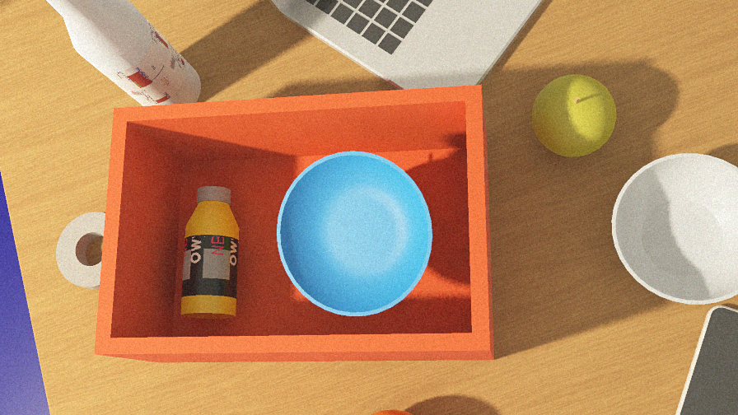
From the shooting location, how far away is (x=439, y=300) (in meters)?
0.709

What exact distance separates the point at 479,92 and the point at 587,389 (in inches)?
10.26

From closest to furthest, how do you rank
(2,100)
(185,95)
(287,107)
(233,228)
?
1. (287,107)
2. (233,228)
3. (185,95)
4. (2,100)

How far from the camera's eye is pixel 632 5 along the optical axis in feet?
2.443

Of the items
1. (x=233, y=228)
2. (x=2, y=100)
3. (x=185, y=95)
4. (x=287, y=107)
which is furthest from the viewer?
(x=2, y=100)

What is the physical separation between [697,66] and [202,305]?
478mm

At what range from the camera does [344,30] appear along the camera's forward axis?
775mm

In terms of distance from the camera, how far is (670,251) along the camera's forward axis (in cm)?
68.4

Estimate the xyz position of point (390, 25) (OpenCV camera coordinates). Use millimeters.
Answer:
(20, -171, 768)

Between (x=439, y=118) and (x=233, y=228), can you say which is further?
(x=233, y=228)

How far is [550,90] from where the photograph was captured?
0.680m

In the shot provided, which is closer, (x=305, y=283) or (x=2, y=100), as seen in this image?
(x=305, y=283)

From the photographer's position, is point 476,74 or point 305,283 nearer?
point 305,283

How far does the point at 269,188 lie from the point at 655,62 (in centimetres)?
36.5

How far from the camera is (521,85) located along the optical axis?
745 millimetres

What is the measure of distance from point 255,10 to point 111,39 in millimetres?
194

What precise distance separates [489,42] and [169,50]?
28.8cm

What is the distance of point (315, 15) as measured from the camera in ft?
2.573

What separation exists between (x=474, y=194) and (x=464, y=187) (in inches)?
4.86

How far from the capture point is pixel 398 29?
2.509 ft

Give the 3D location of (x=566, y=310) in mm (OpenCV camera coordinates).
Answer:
(166, 87, 691)

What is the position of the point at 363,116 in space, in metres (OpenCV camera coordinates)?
(-0.004, -0.073, 0.658)

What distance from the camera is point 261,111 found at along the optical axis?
65.1 cm
